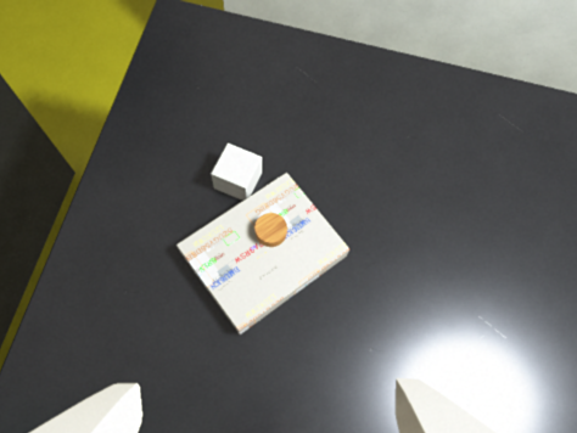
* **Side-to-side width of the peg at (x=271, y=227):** 3 cm
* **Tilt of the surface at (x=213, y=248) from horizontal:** 0°
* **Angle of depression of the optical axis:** 68°
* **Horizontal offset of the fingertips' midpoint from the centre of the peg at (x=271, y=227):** 15 cm
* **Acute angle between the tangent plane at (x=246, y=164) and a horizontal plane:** 0°
